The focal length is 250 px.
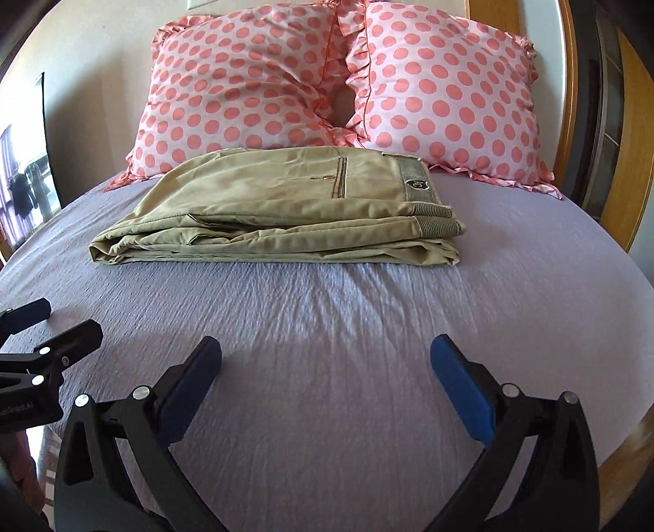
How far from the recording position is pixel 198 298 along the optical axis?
14.3 centimetres

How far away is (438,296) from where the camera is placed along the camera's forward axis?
145mm

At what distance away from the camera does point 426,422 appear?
0.085 m

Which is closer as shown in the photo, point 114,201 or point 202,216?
point 202,216

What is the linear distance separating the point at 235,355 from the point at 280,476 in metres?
0.063

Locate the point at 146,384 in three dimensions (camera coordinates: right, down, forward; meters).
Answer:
(-0.091, 0.060, 0.094)

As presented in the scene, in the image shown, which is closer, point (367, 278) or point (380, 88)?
point (367, 278)

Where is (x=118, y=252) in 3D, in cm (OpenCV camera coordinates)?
(-17.5, -1.1, 15.9)

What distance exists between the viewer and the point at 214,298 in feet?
0.474

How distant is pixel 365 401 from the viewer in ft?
0.315

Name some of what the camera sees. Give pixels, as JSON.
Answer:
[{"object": "dark screen", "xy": [25, 164]}]

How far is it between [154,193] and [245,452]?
0.967 ft

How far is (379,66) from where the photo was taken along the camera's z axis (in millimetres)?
337

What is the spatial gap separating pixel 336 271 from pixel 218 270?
83 millimetres

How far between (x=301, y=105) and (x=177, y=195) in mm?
312

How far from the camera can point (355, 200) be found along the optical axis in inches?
6.62

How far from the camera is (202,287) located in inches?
5.96

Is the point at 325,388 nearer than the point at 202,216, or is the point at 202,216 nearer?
the point at 325,388
